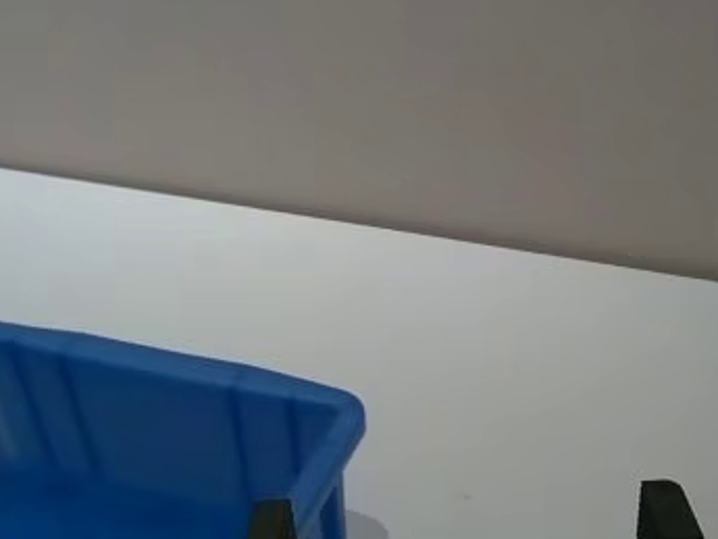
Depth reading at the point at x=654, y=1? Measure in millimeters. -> 421
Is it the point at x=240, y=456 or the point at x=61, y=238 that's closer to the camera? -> point at x=240, y=456
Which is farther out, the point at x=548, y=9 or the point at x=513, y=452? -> point at x=548, y=9
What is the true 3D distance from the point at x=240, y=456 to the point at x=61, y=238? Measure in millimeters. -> 284
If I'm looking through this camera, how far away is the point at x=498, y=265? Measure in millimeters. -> 500
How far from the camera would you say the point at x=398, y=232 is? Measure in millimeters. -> 548
